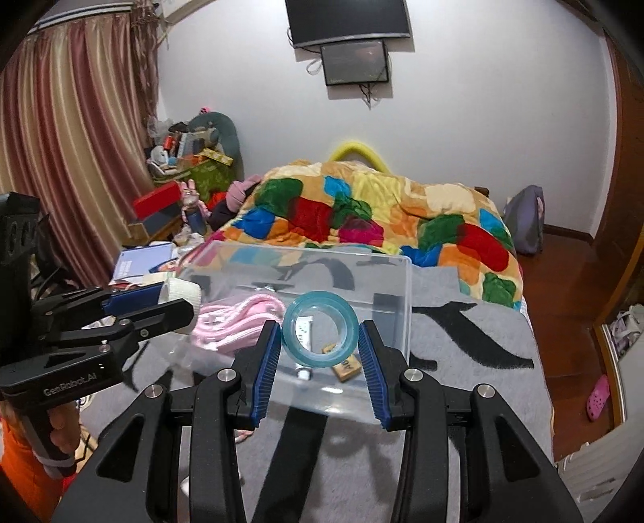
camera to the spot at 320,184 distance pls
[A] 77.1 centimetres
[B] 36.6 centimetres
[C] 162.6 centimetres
A
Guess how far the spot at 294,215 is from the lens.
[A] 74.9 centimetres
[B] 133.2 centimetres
A
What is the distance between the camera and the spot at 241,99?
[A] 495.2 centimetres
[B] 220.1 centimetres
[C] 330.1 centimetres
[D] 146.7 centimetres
D
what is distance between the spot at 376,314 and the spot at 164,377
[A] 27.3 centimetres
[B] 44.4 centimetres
A
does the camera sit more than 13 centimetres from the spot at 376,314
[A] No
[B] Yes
B
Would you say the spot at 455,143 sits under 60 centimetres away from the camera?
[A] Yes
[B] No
B
